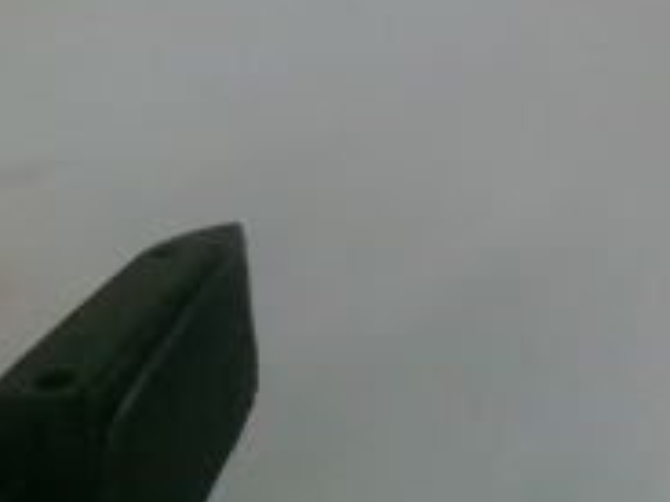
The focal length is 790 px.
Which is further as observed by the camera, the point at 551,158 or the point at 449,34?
the point at 449,34

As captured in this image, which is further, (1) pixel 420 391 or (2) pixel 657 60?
(2) pixel 657 60

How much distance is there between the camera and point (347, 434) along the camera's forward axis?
0.198m

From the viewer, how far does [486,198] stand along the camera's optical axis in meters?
0.240

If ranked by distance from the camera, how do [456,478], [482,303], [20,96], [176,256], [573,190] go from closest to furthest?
[176,256], [456,478], [482,303], [573,190], [20,96]

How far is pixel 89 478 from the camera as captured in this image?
6.8 centimetres

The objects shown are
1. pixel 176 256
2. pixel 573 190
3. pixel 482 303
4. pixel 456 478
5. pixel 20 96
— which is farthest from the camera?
pixel 20 96

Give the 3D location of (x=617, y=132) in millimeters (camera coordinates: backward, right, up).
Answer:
(-256, 96, 40)

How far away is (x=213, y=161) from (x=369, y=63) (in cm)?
6.6

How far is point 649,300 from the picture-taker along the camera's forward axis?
21.8 centimetres

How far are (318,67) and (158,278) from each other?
20.3cm

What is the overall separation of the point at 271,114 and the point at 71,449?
0.201 meters

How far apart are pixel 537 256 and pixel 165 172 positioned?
11.3cm

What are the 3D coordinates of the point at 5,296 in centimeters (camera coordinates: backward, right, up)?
(-22.2, -8.3, -1.1)

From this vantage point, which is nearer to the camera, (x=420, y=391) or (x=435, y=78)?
(x=420, y=391)

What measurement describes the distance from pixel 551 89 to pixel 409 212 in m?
0.076

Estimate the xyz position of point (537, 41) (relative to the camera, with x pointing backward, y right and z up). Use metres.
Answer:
(-0.280, 0.074, 0.077)

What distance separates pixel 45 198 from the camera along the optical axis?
24.0cm

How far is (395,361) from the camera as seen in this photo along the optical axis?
20.9 cm

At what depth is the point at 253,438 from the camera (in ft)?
0.651

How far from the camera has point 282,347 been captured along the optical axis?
21.2 cm

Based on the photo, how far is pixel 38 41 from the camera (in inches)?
10.91

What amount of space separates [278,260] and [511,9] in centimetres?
14.0
